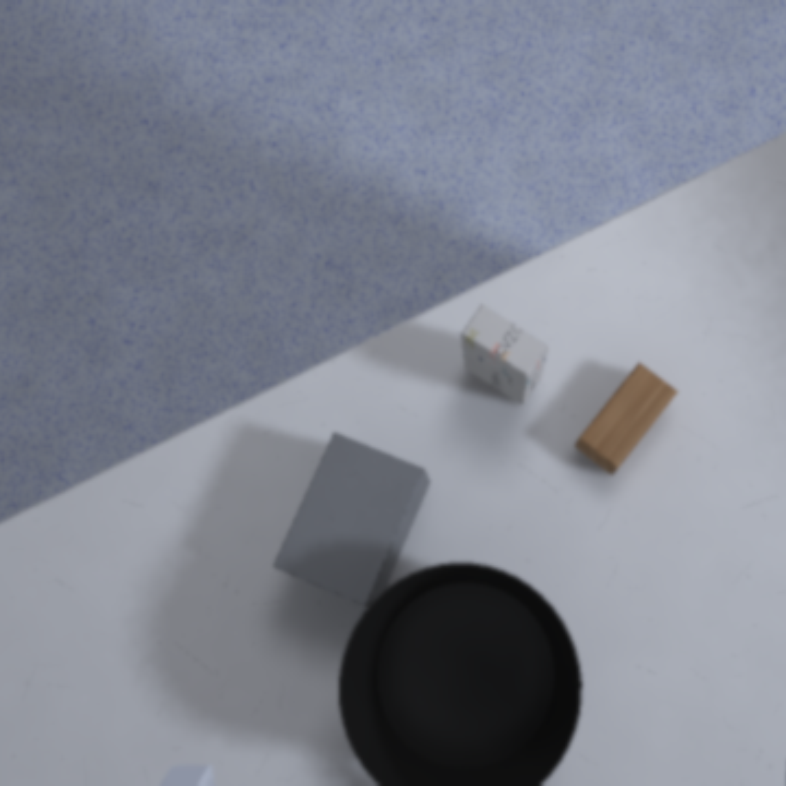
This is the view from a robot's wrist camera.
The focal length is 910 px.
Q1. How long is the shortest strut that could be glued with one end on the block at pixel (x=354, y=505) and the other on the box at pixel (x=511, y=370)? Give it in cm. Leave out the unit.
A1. 6.0

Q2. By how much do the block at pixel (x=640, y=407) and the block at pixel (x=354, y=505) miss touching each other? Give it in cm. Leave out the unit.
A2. 7.6

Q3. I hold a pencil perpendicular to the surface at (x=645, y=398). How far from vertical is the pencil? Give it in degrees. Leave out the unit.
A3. 0

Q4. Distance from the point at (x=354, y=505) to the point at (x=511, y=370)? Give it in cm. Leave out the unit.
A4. 9.6

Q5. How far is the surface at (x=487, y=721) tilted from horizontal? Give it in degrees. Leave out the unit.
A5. 0

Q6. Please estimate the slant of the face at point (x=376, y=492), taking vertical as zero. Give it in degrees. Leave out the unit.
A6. 90

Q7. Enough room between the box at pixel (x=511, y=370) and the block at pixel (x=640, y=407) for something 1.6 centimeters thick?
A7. yes

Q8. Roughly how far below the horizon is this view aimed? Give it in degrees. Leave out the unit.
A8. 75

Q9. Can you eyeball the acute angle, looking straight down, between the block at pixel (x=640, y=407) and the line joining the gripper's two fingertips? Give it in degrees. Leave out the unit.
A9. 50

